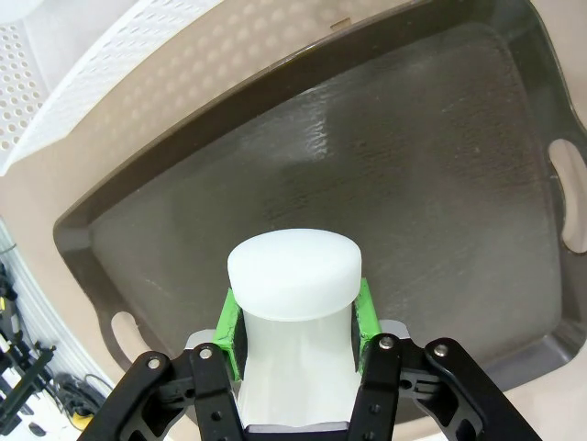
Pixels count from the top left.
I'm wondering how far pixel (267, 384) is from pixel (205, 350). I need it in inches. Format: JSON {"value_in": 1.2}
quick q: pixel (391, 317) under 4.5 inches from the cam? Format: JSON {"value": false}
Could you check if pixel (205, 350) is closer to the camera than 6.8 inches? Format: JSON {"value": true}
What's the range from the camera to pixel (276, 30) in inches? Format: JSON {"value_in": 6.8}
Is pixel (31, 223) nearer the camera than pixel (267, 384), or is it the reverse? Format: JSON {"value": "pixel (267, 384)"}
